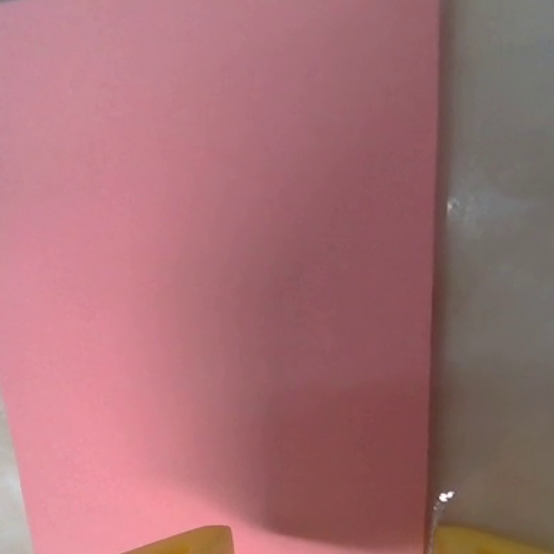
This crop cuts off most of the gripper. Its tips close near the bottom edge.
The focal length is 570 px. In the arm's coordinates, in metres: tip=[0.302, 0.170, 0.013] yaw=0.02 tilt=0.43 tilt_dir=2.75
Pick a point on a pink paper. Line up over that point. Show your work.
Pink paper: pixel (191, 171)
Where the gripper would land: (343, 537)
Offset right in the picture ≈ -0.025 m
Offset up in the picture ≈ 0.061 m
Picture right, in the arm's axes = (cos(yaw), sin(yaw)) = (cos(0.02), sin(0.02)) = (1.000, 0.020)
Picture up, in the arm's axes = (-sin(yaw), cos(yaw)) = (-0.020, 1.000)
Move = offset right × picture right + offset up × picture up = -0.025 × (1.000, 0.020) + 0.061 × (-0.020, 1.000) = (-0.026, 0.060) m
Target = tip + move = (0.302, 0.170) + (-0.026, 0.060) = (0.276, 0.230) m
Distance to move = √((-0.026)² + 0.060²) = 0.065 m
Lined up before moving (within 0.02 m)? 0.065 ≥ 0.02, so no
